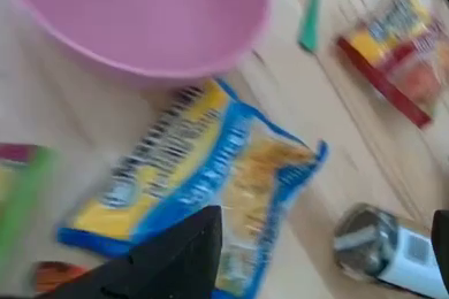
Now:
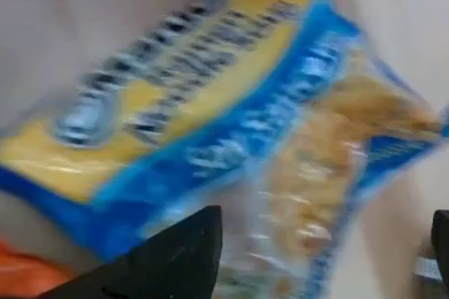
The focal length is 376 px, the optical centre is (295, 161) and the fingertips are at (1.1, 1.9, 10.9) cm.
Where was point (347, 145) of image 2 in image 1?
[263, 176]
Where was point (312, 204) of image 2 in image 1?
[250, 210]
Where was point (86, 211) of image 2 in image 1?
[126, 243]
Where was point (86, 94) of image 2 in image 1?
[118, 179]
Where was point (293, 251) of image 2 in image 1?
[245, 237]
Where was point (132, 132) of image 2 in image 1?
[147, 193]
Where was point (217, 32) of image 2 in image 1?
[179, 133]
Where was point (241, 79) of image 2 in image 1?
[197, 154]
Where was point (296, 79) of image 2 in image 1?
[226, 148]
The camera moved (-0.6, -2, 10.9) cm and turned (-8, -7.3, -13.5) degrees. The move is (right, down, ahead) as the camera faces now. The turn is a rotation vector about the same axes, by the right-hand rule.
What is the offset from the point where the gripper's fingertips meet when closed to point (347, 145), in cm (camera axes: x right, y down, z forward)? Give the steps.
Same point in image 1: (263, 176)
Lens distortion: small
Corrected for the turn = (263, 176) rotated by (8, 7.3, 13.5) degrees = (314, 122)
Shift in x = 314 - 347 = -33 px
Pixels from centre = 314 - 295 = 19 px
Depth = (focal length · move right - pixels from centre · move ahead) / shift = (376 · (-0.6) - 19 · 10.9) / (-33) = (-225.6 - 207.1) / (-33) = -432.7 / (-33) = 13.1 cm
Right of the camera = (x - centre x) · depth / focal length = (347 - 295) · 13.1 / 376 = 1.8 cm
Down from the camera = (y - centre y) · depth / focal length = (145 - 161) · 13.1 / 376 = -0.6 cm
From the fingertips = (right, down, depth) - fingertips = (1.8, -0.6, 13.1) - (1.1, 1.9, 10.9) = (0.7, -2.5, 2.2) cm
Is that point where the fingertips would close? no
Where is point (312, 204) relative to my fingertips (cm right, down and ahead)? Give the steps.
Same point in image 1: (250, 210)
Lens distortion: small
Corrected for the turn = (250, 210) rotated by (8, 7.3, 13.5) degrees = (294, 151)
Shift in y = 151 - 204 = -53 px
Pixels from centre = 151 - 161 = -10 px
Depth = (focal length · move down - pixels from centre · move ahead) / shift = (376 · (-2) - (-10) · 10.9) / (-53) = (-752 - (-109)) / (-53) = -643 / (-53) = 12.1 cm
Right of the camera = (x - centre x) · depth / focal length = (312 - 295) · 12.1 / 376 = 0.5 cm
Down from the camera = (y - centre y) · depth / focal length = (204 - 161) · 12.1 / 376 = 1.4 cm
From the fingertips = (right, down, depth) - fingertips = (0.5, 1.4, 12.1) - (1.1, 1.9, 10.9) = (-0.6, -0.5, 1.2) cm
Is that point where the fingertips would close? maybe
